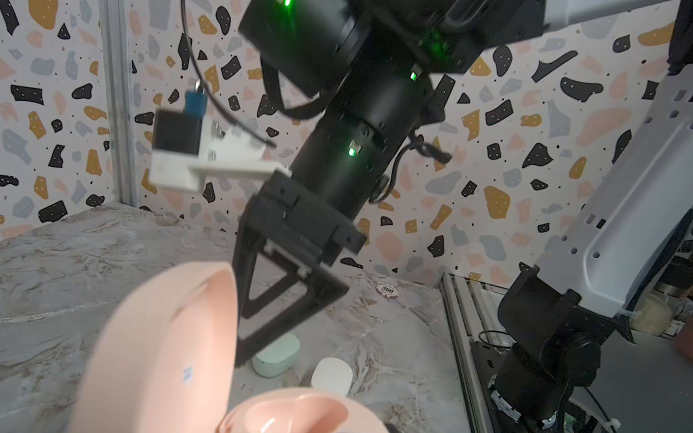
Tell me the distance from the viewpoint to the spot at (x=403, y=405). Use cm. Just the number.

37.1

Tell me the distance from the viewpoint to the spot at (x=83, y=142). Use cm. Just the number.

63.2

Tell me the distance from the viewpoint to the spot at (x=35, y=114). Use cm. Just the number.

52.9

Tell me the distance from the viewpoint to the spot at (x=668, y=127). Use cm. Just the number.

31.8

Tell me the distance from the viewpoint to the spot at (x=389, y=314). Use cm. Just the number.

53.5

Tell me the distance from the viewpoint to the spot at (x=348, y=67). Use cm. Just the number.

21.1

